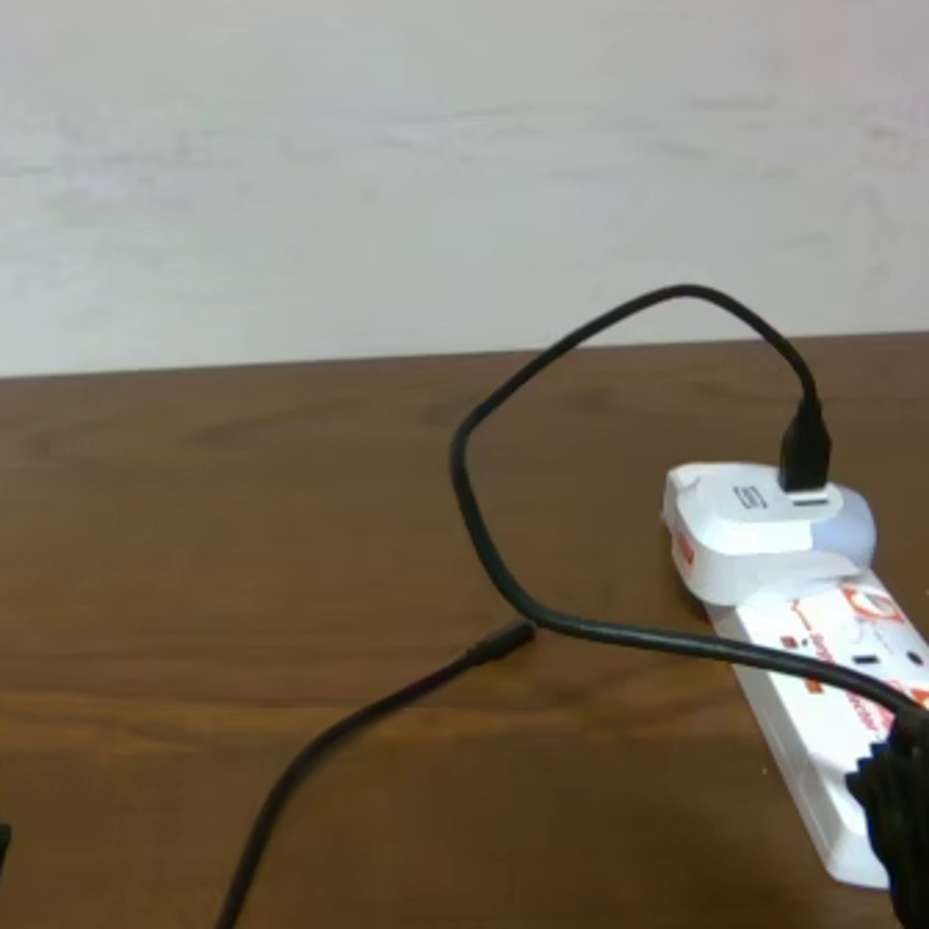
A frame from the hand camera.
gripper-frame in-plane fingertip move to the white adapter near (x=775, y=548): 13.8 cm right, 8.3 cm down
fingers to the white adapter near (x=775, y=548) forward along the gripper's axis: 21.9 cm
